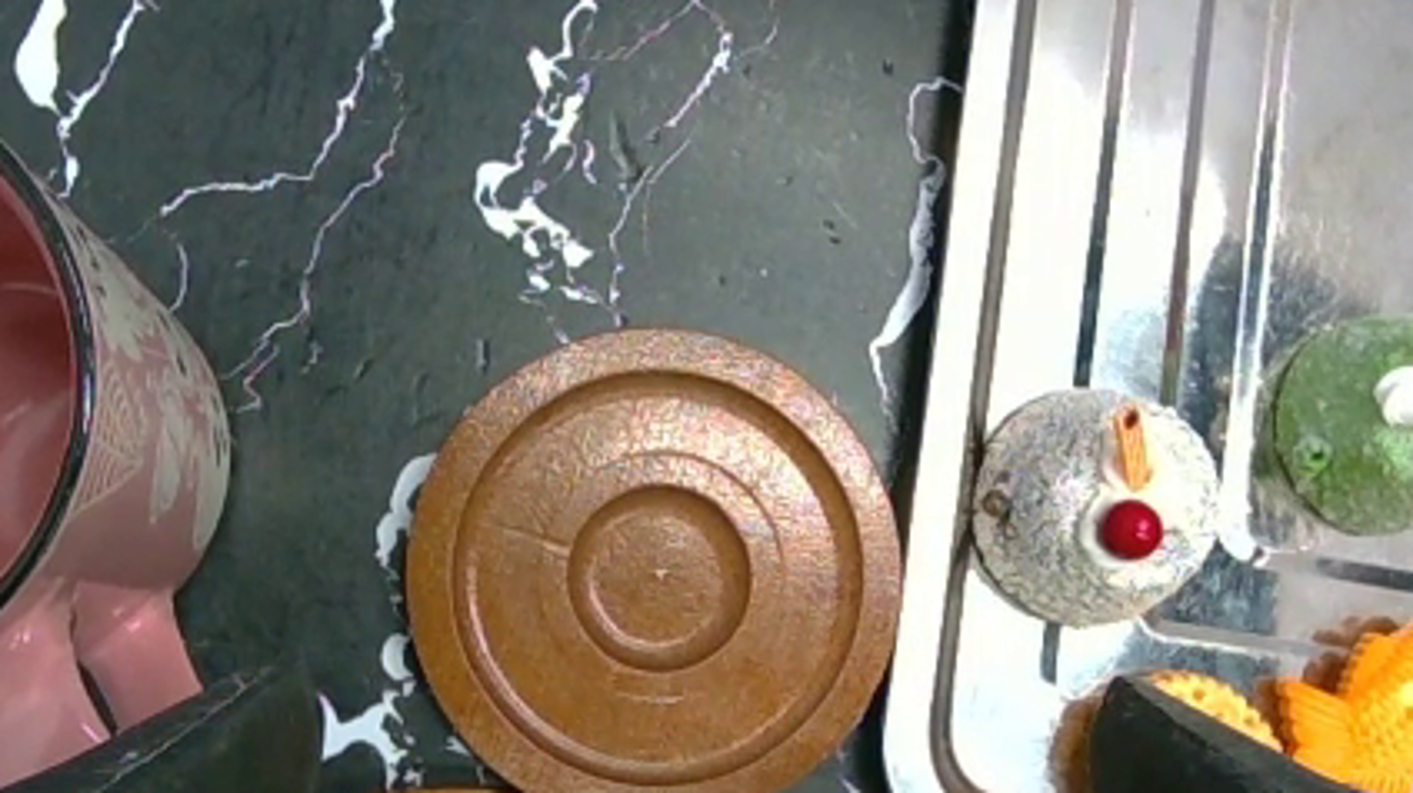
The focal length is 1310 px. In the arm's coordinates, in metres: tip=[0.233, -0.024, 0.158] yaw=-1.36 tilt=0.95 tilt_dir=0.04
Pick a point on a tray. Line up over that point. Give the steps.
Tray: at (1371, 4)
Spot straight below the gripper: (567, 656)
Offset right in the picture ≈ 0.210 m
Offset up in the picture ≈ 0.169 m
Picture right, in the arm's axes = (cos(yaw), sin(yaw)) = (cos(-1.36), sin(-1.36)) = (0.209, -0.978)
Picture up, in the arm's axes = (-sin(yaw), cos(yaw)) = (0.978, 0.209)
Move = offset right × picture right + offset up × picture up = 0.210 × (0.209, -0.978) + 0.169 × (0.978, 0.209) = (0.209, -0.170) m
Target = tip + move = (0.233, -0.024) + (0.209, -0.170) = (0.442, -0.194) m
Distance to move = √(0.209² + (-0.170)²) = 0.269 m
Lined up before moving (within 0.02 m)? 0.269 ≥ 0.02, so no
